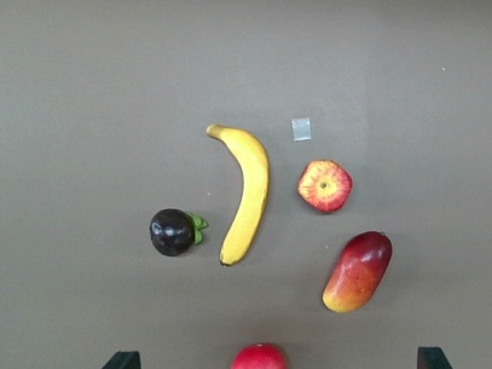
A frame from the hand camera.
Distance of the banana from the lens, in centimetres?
62.4 centimetres
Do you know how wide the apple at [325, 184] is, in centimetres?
6.3 centimetres
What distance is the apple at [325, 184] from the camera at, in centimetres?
59.7 centimetres
